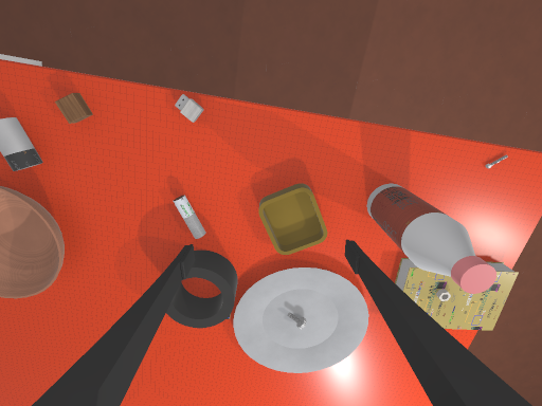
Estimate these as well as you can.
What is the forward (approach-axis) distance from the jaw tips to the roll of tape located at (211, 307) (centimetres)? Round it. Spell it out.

twenty centimetres

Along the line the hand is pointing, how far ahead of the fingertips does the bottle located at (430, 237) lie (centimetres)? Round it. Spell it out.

eight centimetres

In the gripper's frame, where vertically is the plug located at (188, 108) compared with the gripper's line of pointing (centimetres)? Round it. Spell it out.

nine centimetres up

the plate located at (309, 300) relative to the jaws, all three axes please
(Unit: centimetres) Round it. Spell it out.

seven centimetres right; twenty-one centimetres down; twenty-two centimetres forward

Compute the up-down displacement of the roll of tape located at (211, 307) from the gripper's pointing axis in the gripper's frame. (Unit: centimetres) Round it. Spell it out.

twenty-one centimetres down

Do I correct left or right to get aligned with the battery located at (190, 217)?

left

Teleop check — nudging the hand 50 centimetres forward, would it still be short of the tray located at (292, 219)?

no

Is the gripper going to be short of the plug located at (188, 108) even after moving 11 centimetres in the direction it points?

yes

